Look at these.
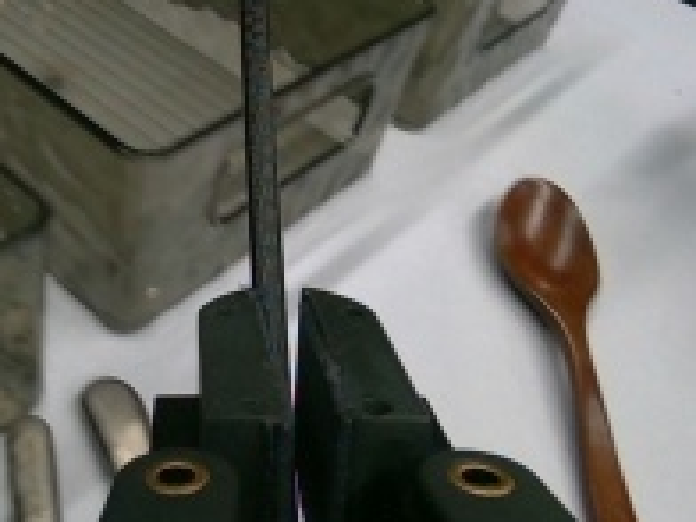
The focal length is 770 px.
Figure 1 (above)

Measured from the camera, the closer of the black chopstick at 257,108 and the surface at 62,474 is the black chopstick at 257,108.
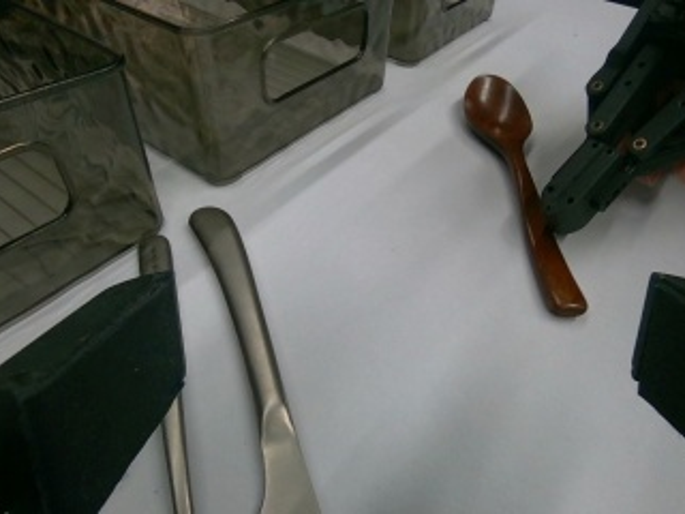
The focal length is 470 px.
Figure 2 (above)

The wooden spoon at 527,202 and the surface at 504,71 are 0.17 meters apart.
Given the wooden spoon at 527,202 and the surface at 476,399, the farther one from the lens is the wooden spoon at 527,202.
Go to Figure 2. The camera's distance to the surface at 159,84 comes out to 0.21 meters.
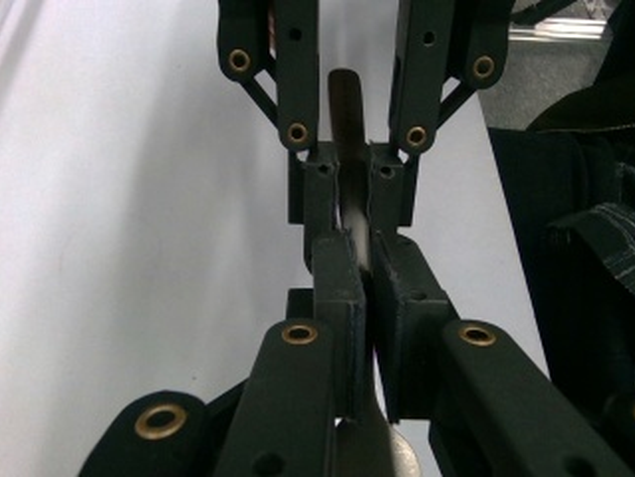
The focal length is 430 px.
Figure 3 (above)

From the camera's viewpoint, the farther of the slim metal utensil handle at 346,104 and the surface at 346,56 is the surface at 346,56.
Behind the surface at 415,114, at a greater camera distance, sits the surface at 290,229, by 0.07 meters.
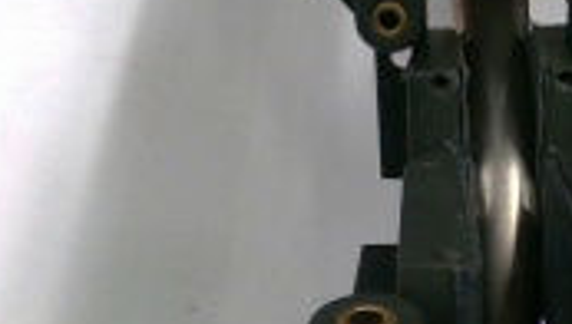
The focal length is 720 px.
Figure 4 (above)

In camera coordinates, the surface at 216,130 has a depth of 0.19 meters.
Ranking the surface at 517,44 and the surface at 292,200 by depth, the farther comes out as the surface at 292,200.
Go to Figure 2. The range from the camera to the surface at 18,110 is 0.14 meters.
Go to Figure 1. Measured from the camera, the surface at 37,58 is 0.34 meters away.
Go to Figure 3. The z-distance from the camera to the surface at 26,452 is 0.14 meters.
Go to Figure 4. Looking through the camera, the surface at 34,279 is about 0.18 meters away.
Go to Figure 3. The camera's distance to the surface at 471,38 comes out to 0.10 meters.
